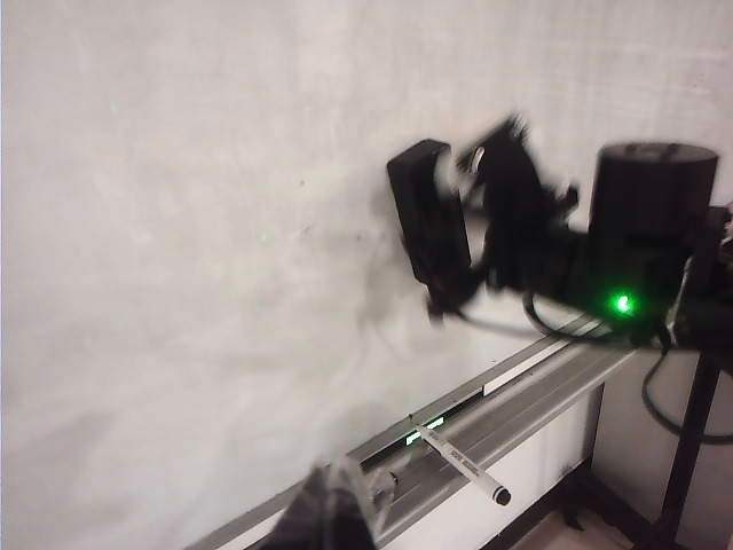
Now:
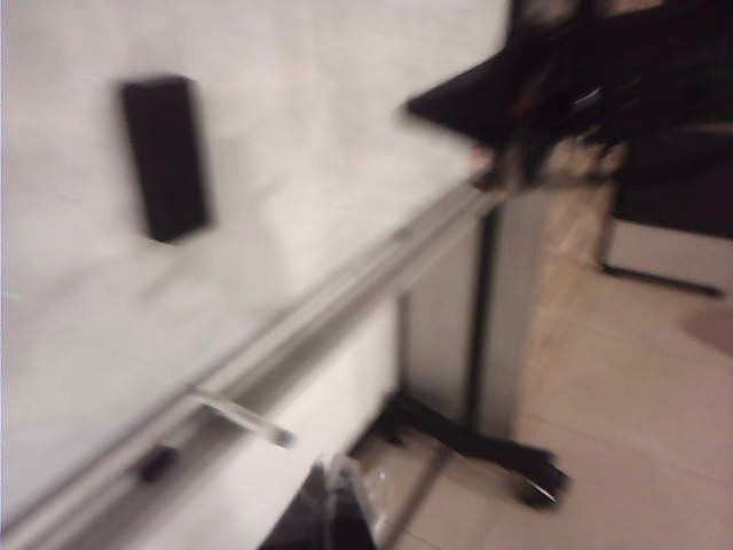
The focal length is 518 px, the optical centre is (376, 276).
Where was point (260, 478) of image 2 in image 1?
[429, 520]
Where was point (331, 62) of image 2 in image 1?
[597, 126]
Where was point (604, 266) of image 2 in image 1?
out of view
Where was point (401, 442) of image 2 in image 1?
[579, 526]
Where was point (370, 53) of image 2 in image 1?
[637, 117]
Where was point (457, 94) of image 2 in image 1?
moved
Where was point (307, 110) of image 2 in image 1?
[565, 172]
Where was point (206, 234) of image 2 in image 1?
hidden
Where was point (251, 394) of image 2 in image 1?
[464, 442]
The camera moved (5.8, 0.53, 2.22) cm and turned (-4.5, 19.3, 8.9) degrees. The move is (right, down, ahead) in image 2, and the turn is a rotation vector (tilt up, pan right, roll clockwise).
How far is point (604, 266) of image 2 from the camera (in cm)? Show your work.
In image 1: out of view, so can't triangulate
Estimated depth ≈ 275.9 cm
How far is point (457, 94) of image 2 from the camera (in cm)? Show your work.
In image 1: it moved, so can't triangulate
Estimated depth ≈ 27.8 cm
